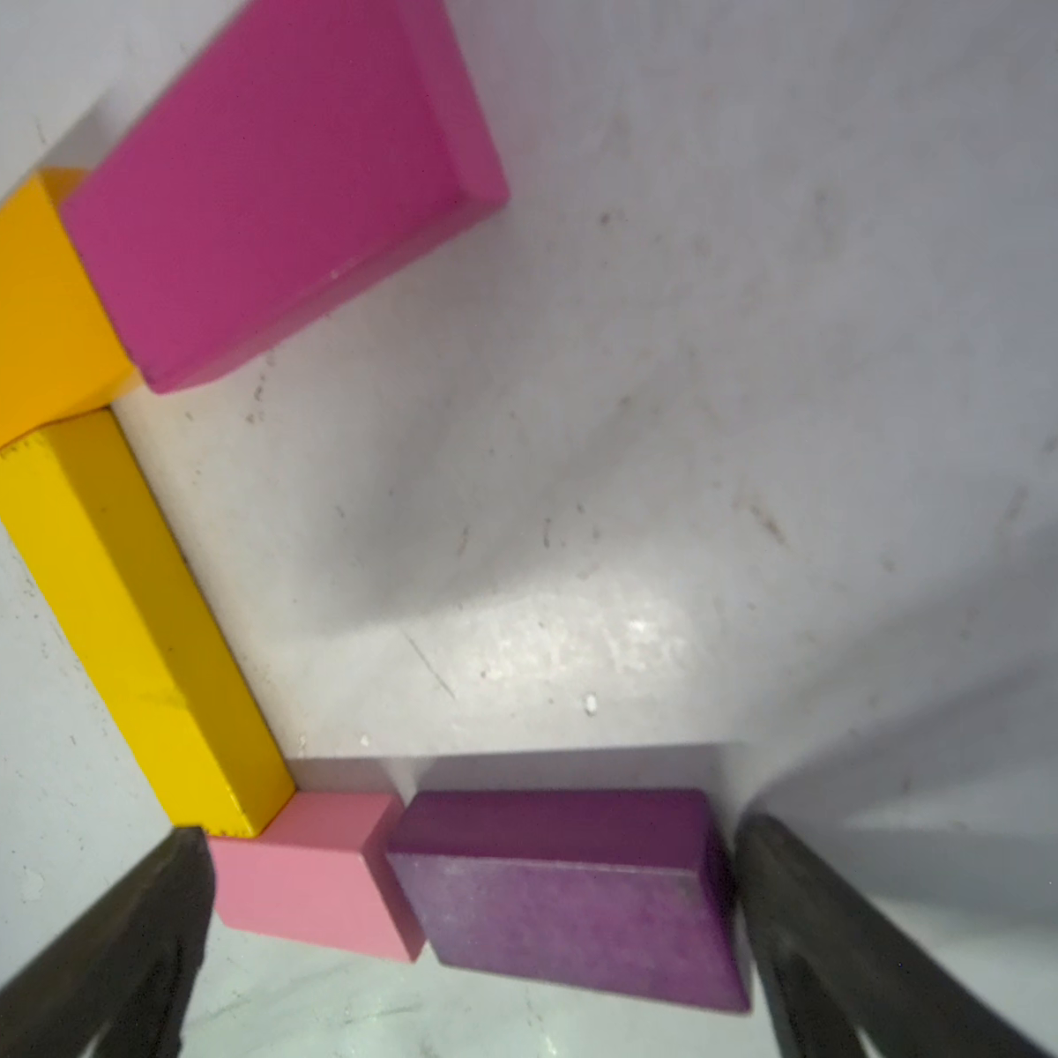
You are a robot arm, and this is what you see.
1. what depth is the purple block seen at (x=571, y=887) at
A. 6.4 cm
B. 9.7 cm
B. 9.7 cm
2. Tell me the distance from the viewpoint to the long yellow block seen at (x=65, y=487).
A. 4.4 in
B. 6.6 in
A. 4.4 in
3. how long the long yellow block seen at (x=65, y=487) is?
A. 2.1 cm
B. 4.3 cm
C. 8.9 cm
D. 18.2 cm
C. 8.9 cm
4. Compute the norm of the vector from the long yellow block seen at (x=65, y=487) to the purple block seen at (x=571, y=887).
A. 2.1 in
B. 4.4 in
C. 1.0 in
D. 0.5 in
B. 4.4 in
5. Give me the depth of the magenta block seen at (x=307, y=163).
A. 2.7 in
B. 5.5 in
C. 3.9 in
A. 2.7 in
